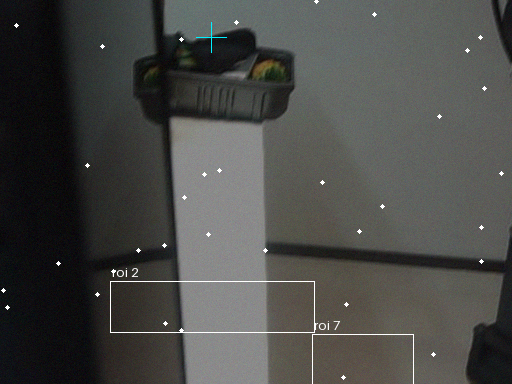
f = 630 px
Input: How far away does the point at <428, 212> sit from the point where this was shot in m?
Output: 2.35 meters
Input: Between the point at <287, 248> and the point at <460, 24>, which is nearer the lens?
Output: the point at <460, 24>
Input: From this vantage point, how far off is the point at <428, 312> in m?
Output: 2.17 meters
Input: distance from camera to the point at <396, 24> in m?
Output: 2.12 meters
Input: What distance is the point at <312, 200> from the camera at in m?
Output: 2.36 meters
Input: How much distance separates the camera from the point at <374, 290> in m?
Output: 2.28 meters
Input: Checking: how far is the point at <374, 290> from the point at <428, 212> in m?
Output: 0.35 meters
